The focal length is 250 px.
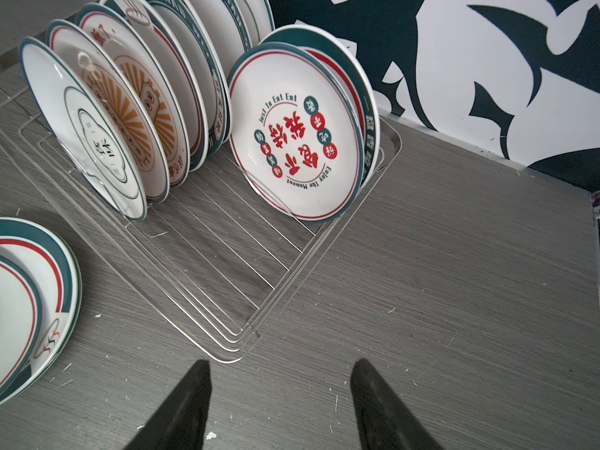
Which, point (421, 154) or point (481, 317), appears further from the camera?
point (421, 154)

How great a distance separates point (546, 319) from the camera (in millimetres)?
411

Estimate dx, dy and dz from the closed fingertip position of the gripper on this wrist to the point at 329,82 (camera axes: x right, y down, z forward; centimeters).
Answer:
(3.4, -17.5, 14.3)

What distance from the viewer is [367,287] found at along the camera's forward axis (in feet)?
1.223

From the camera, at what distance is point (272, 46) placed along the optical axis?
0.800 ft

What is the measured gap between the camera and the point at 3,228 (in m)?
0.285

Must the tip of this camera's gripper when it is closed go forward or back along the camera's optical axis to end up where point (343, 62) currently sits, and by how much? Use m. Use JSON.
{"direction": "forward", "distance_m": 0.145}

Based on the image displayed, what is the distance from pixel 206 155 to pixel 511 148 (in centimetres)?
55.1

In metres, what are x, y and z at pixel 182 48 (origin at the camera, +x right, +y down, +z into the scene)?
(-0.118, -0.166, 0.247)

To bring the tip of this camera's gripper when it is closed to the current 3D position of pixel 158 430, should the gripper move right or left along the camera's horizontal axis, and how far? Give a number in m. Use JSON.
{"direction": "left", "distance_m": 0.026}

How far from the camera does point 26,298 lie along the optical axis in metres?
0.275

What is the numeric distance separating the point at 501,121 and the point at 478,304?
0.300 meters

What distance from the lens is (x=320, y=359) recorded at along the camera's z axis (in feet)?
1.091

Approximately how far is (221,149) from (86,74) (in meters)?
0.183

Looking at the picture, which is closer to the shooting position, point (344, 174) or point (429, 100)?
point (344, 174)

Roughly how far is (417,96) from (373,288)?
0.332 m

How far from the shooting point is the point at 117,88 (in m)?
0.228

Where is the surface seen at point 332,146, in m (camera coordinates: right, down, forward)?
(0.035, -0.081, 0.283)

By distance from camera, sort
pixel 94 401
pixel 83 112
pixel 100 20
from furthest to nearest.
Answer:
1. pixel 94 401
2. pixel 83 112
3. pixel 100 20

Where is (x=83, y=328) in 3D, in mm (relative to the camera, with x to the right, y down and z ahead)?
(-268, 120, 294)

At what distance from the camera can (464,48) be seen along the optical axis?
38.7 centimetres

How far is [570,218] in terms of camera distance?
479 millimetres

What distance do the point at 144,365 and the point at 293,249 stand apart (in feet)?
0.761

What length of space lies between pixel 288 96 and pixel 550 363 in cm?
50.8

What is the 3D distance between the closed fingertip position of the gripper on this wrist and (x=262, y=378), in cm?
25.9

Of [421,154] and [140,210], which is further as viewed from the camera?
[421,154]

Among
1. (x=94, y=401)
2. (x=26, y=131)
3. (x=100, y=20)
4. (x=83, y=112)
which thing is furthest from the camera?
(x=26, y=131)
